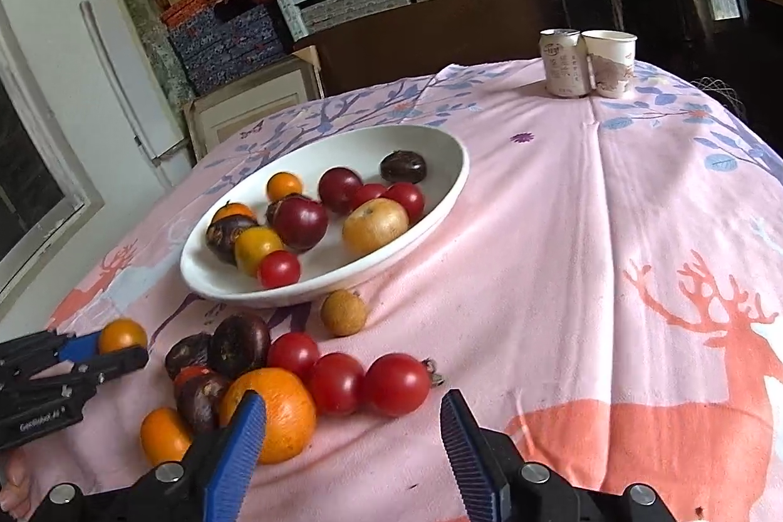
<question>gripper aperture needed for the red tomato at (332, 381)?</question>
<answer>0.028 m</answer>
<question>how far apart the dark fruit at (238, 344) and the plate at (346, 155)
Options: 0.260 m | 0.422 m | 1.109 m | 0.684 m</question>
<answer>0.260 m</answer>
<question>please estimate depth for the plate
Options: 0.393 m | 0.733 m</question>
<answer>0.393 m</answer>
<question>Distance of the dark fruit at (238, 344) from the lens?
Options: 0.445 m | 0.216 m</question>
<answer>0.216 m</answer>
